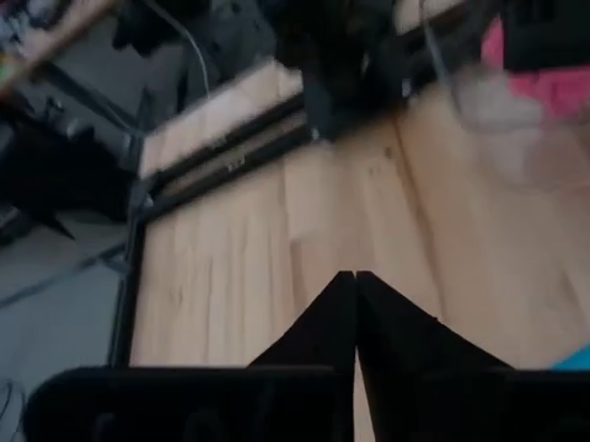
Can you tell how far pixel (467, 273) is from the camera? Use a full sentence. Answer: The estimated depth of pixel (467, 273) from the camera is 12.0 in.
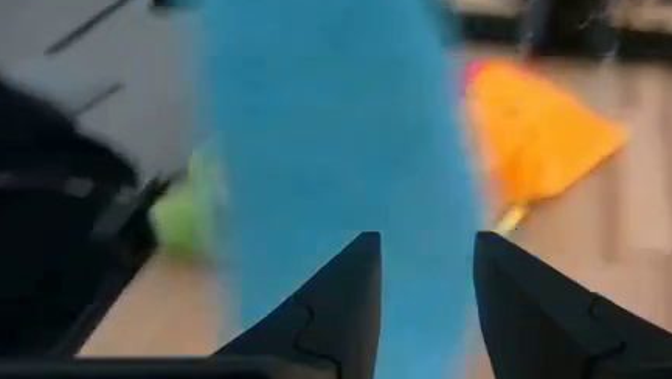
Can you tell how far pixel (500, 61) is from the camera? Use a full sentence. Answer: The estimated depth of pixel (500, 61) from the camera is 25.5 in.
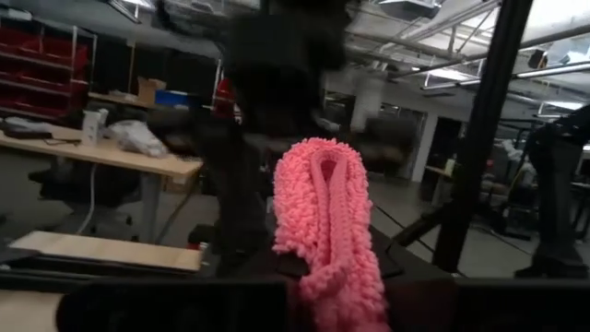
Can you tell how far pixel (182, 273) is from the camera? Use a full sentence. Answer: The estimated depth of pixel (182, 273) from the camera is 20.7 in.
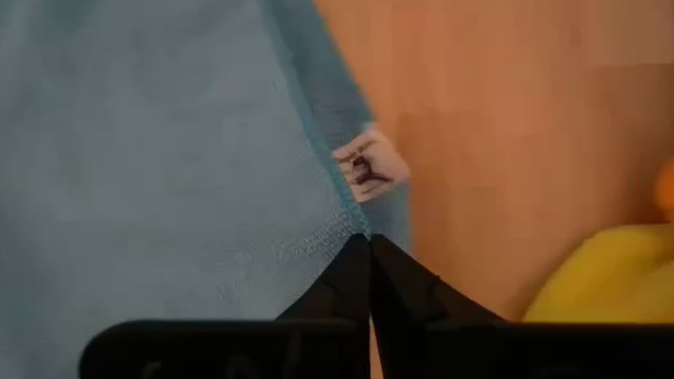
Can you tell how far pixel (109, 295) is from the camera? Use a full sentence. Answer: The estimated depth of pixel (109, 295) from the camera is 6.2 in.
